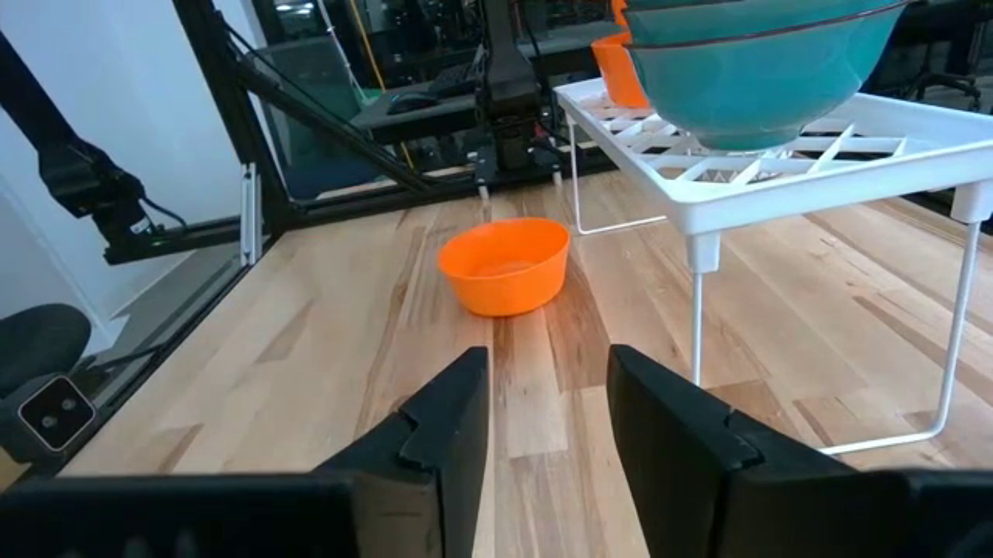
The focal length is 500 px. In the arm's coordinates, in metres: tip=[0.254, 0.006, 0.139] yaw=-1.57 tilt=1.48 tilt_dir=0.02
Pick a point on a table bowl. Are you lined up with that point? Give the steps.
Table bowl: at (742, 87)
Going straight down, the gripper lands: below the picture
Gap right in the picture ≈ 0.095 m
Gap up in the picture ≈ 0.129 m
Picture right, in the arm's axes = (cos(yaw), sin(yaw)) = (cos(-1.57), sin(-1.57)) = (0.001, -1.000)
Picture up, in the arm's axes = (-sin(yaw), cos(yaw)) = (1.000, 0.001)
Move = gap right × picture right + gap up × picture up = 0.095 × (0.001, -1.000) + 0.129 × (1.000, 0.001) = (0.129, -0.095) m
Target = tip + move = (0.254, 0.006) + (0.129, -0.095) = (0.383, -0.089) m
Distance to move = √(0.129² + (-0.095)²) = 0.160 m
Lined up (within 0.02 m)? 0.160 ≥ 0.02, so no
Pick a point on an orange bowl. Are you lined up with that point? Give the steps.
Orange bowl: at (501, 262)
Going straight down, the gripper lands: below the picture
Gap right in the picture ≈ -0.042 m
Gap up in the picture ≈ 0.372 m
Picture right, in the arm's axes = (cos(yaw), sin(yaw)) = (cos(-1.57), sin(-1.57)) = (0.001, -1.000)
Picture up, in the arm's axes = (-sin(yaw), cos(yaw)) = (1.000, 0.001)
Move = gap right × picture right + gap up × picture up = -0.042 × (0.001, -1.000) + 0.372 × (1.000, 0.001) = (0.372, 0.042) m
Target = tip + move = (0.254, 0.006) + (0.372, 0.042) = (0.626, 0.048) m
Distance to move = √(0.372² + 0.042²) = 0.374 m
Lined up (within 0.02 m)? 0.374 ≥ 0.02, so no
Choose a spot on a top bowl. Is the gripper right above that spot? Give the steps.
Top bowl: at (657, 30)
Going straight down, the gripper lands: below the picture
Gap right in the picture ≈ 0.067 m
Gap up in the picture ≈ 0.148 m
Picture right, in the arm's axes = (cos(yaw), sin(yaw)) = (cos(-1.57), sin(-1.57)) = (0.001, -1.000)
Picture up, in the arm's axes = (-sin(yaw), cos(yaw)) = (1.000, 0.001)
Move = gap right × picture right + gap up × picture up = 0.067 × (0.001, -1.000) + 0.148 × (1.000, 0.001) = (0.148, -0.067) m
Target = tip + move = (0.254, 0.006) + (0.148, -0.067) = (0.402, -0.061) m
Distance to move = √(0.148² + (-0.067)²) = 0.162 m
Lined up (within 0.02 m)? 0.162 ≥ 0.02, so no
